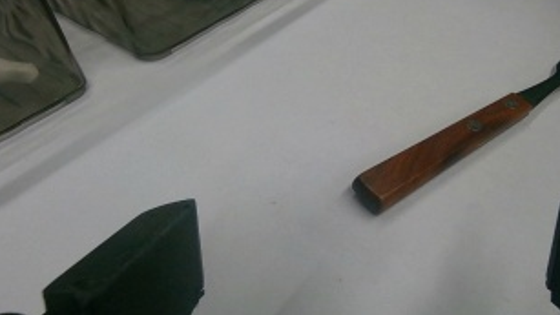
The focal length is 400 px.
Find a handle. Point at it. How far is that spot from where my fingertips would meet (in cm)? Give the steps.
Where the fingertips would meet: at (373, 217), depth: about 11.4 cm
Handle: at (396, 177), depth: about 15.5 cm
Ahead = object depth - fingertip depth = 15.5 - 11.4 = 4.1 cm
Right of the fingertips: about 1.3 cm
Down from the fingertips: about -1.3 cm
Straight-line distance = sqrt(ahead^2 + right^2 + down^2) = sqrt(4.1^2 + 1.3^2 + (-1.3)^2) = 4.5 cm
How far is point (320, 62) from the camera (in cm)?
20.9
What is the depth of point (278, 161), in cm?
16.6
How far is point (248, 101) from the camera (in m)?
0.187
